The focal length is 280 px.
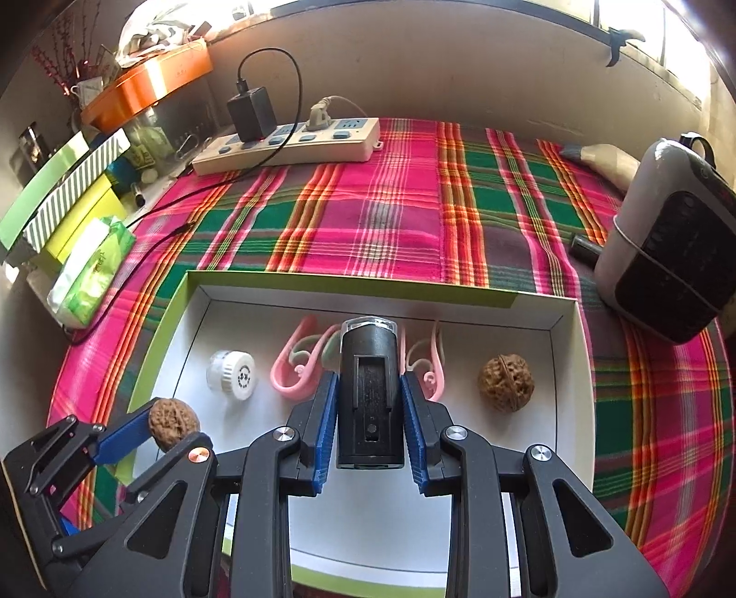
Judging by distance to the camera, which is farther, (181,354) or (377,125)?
(377,125)

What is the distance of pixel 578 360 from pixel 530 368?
0.032m

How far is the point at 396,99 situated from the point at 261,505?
1.607 feet

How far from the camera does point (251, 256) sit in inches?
8.27

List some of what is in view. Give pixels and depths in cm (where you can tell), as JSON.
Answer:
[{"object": "white power strip", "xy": [294, 147], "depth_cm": 26.8}, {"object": "small clear-and-white round container", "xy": [231, 375]}, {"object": "pink clip", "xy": [299, 363], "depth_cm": 14.3}]

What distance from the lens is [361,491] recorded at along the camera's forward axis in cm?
11.9

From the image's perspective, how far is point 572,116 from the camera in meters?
0.274

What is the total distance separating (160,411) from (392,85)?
1.578ft

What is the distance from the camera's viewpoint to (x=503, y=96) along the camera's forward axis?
11.83 inches

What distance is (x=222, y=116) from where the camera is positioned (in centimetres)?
40.6

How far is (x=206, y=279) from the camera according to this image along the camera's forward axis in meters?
0.168

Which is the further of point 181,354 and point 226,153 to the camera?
point 226,153

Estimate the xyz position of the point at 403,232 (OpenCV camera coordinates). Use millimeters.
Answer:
(28, -57, 205)

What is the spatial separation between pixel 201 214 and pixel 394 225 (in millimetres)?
212

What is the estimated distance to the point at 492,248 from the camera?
0.189 m

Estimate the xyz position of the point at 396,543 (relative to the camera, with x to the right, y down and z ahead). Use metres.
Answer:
(0.015, 0.114, 0.102)

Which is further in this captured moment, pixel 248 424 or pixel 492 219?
pixel 492 219

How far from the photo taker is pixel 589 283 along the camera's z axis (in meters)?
0.164
